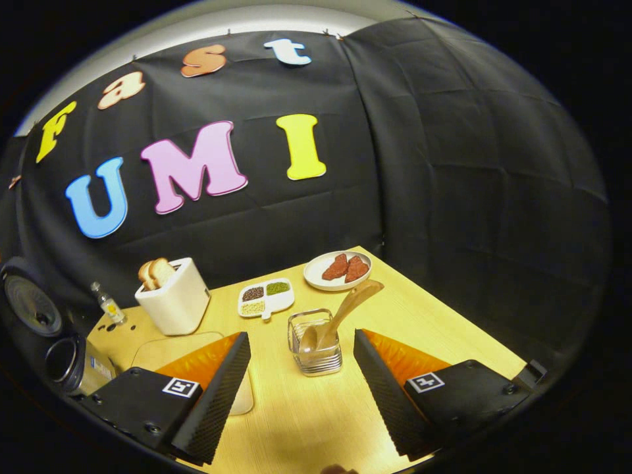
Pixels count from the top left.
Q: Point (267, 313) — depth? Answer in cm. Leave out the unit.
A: 46.8
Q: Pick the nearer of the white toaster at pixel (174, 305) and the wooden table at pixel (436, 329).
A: wooden table
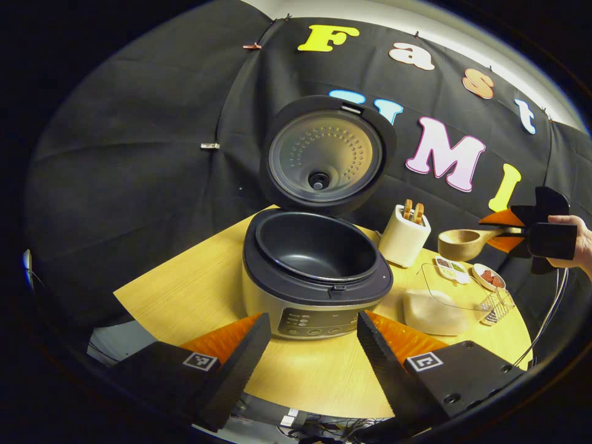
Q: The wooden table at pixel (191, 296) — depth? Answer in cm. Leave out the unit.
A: 30.8
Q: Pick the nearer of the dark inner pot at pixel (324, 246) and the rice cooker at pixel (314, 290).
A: rice cooker
